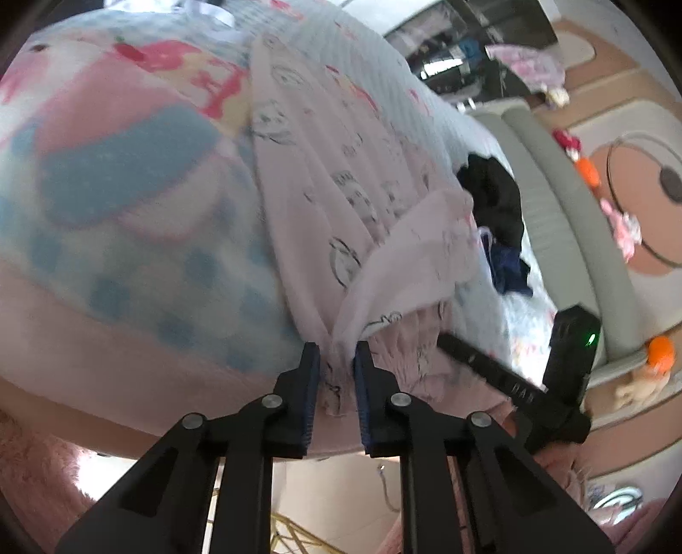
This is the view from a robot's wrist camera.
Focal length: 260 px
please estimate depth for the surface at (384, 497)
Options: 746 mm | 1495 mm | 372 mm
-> 746 mm
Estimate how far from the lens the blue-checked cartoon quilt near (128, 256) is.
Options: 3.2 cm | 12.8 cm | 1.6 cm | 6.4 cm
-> 6.4 cm
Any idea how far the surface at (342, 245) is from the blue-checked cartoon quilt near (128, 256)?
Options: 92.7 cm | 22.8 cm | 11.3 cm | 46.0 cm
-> 11.3 cm
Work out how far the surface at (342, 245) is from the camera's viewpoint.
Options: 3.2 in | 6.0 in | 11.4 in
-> 6.0 in
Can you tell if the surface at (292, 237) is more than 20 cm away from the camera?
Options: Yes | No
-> No
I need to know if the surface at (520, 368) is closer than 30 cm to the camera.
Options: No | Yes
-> No
